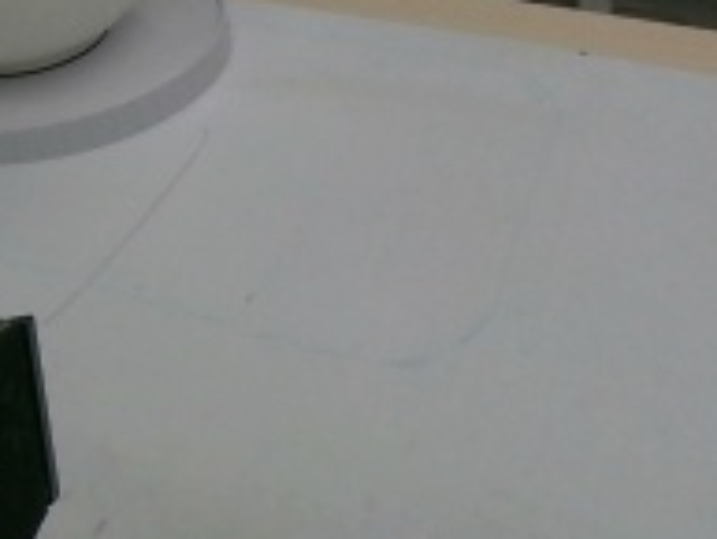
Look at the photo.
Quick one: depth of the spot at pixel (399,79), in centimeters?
The spot at pixel (399,79) is at a depth of 35.6 cm.
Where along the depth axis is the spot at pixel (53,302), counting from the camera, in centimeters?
In camera coordinates, the spot at pixel (53,302) has a depth of 26.3 cm.
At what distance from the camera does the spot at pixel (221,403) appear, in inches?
The spot at pixel (221,403) is at a depth of 9.1 in.
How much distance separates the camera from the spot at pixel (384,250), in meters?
The distance between the lens and the spot at pixel (384,250) is 0.277 m.
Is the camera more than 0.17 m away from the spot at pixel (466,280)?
Yes
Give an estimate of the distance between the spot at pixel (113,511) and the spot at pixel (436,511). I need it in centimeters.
Taking depth into account, the spot at pixel (113,511) and the spot at pixel (436,511) are 8.5 cm apart.
